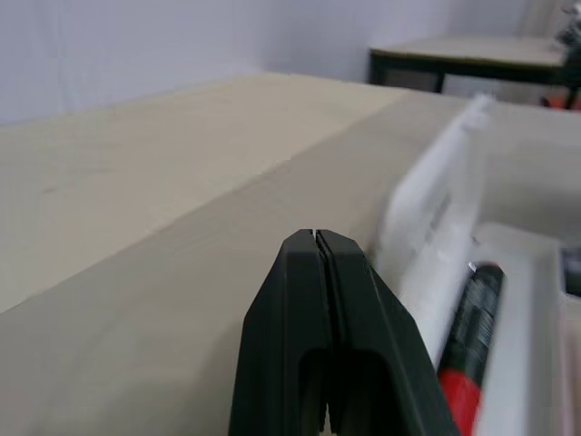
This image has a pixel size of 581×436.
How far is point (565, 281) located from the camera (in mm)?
189

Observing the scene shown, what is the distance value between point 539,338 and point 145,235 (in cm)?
22.9

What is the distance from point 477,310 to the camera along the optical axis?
0.520 ft

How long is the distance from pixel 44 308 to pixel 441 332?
19.0 centimetres

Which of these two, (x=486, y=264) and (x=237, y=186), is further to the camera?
(x=237, y=186)

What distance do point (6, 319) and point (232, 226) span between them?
13.1 cm

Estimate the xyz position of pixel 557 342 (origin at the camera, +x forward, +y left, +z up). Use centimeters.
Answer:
(15.7, -12.0, -5.5)

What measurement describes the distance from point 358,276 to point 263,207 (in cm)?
20.3

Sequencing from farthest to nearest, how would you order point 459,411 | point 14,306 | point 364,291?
point 14,306
point 459,411
point 364,291

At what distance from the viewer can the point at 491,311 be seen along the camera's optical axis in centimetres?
16.1

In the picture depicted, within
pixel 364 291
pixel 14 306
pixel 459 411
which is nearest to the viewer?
pixel 364 291

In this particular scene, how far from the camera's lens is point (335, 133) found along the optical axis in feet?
1.424

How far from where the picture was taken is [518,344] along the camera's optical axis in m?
0.164

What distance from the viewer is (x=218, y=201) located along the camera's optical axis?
0.277 metres

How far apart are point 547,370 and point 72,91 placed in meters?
0.614

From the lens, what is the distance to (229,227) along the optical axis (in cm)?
24.5

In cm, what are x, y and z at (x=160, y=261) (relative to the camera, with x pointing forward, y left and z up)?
(21.3, 7.8, -2.5)

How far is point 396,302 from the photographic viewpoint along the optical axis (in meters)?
0.070

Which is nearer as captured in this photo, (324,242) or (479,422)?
(324,242)

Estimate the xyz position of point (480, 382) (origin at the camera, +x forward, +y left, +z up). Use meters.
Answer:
(0.134, -0.072, -0.062)

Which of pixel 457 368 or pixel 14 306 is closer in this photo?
pixel 457 368

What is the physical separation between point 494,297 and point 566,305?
4.7 cm

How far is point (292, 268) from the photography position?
0.233ft
